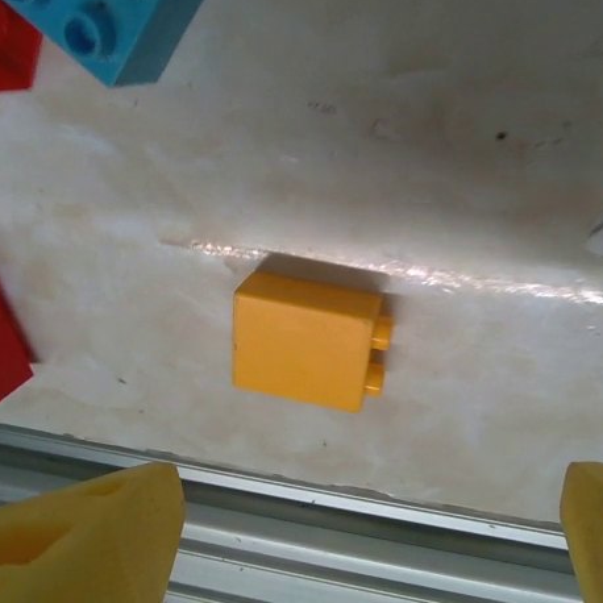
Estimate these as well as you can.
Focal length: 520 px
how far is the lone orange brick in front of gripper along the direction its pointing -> ~5.2 cm
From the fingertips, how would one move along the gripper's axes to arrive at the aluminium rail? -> 1.0 cm to the left, 9.3 cm down, 7.0 cm forward
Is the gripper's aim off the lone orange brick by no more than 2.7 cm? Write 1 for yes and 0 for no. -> 1
